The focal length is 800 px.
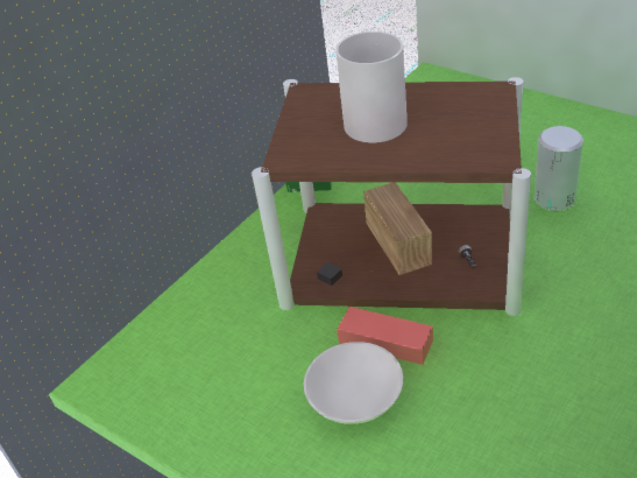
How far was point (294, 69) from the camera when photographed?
1.733 meters

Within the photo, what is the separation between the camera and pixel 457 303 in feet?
3.624

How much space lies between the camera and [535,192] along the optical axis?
49.25 inches

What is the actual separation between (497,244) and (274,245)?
343mm

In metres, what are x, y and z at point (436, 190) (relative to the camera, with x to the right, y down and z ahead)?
(0.194, -0.080, 1.312)

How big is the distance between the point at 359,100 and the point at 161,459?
1.630 feet

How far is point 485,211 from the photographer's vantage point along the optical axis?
1237 millimetres

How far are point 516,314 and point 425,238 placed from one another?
0.164m

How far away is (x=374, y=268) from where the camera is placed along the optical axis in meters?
1.170

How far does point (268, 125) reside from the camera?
5.660 ft

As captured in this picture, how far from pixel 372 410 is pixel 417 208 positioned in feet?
1.258

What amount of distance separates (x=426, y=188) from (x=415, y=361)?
371mm

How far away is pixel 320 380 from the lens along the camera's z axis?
1029mm

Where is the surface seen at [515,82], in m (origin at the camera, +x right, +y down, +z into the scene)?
(0.273, -0.218, 1.094)

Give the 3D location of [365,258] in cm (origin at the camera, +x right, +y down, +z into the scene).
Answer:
(6.9, 2.9, 118.9)

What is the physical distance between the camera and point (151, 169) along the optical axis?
4.877ft

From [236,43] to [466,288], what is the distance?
0.726 meters

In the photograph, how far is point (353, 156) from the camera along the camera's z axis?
39.52 inches
